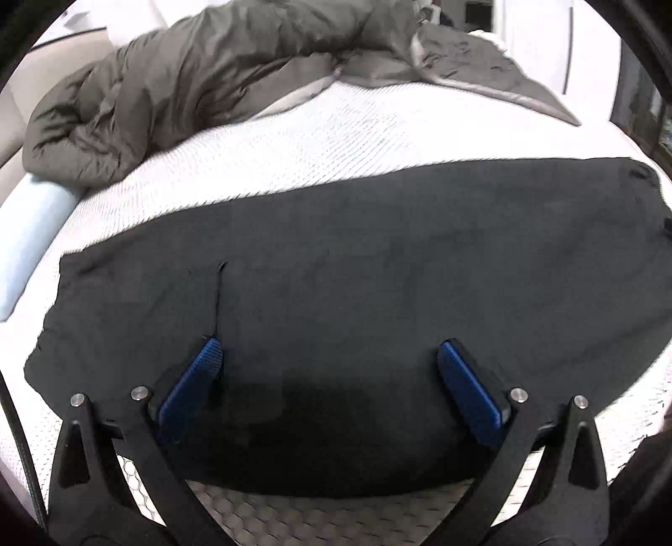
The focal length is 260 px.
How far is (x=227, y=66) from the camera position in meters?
0.386

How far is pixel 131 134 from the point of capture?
0.368 m

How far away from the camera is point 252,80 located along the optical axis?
447 millimetres

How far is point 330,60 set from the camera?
529 mm

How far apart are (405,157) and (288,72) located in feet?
1.369

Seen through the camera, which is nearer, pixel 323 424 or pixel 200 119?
pixel 323 424

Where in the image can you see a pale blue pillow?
(28,226)

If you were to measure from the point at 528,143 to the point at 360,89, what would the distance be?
410 millimetres

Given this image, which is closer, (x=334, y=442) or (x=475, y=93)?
(x=334, y=442)

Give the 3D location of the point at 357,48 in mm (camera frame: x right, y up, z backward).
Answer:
(77, 606, -526)

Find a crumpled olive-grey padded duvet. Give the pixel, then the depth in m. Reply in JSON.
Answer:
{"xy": [189, 72], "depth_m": 0.348}

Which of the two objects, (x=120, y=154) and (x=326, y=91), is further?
(x=326, y=91)

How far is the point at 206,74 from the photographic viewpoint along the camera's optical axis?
37.4 cm

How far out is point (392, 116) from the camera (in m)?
0.407

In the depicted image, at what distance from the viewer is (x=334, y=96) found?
1.689 feet

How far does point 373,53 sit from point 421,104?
272 millimetres

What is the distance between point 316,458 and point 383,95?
25.07 inches

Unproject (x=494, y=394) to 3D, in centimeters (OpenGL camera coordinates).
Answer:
(5.6, -4.3, -6.8)

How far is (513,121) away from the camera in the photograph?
38.0 centimetres
